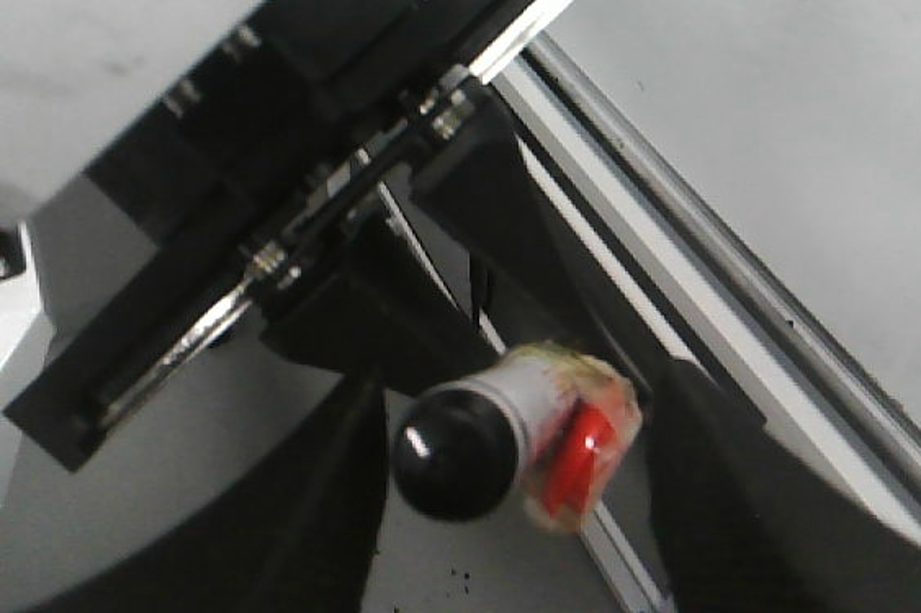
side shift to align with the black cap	0.9 centimeters to the left
